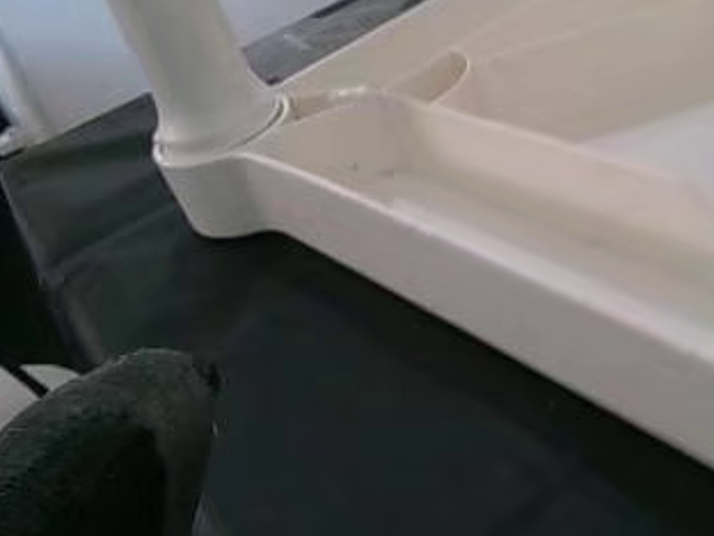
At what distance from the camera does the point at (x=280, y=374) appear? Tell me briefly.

The depth is 10.5 in.

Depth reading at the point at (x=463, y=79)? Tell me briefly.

About 12.7 in.

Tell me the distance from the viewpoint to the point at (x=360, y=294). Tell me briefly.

Around 11.4 in.

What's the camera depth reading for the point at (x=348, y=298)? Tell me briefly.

It's about 11.4 in away.

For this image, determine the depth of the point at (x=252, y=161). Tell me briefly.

Close to 12.3 in.

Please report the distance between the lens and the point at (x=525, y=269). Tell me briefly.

It's roughly 8.3 in from the lens.

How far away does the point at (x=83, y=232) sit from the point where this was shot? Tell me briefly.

It's 15.6 in away.

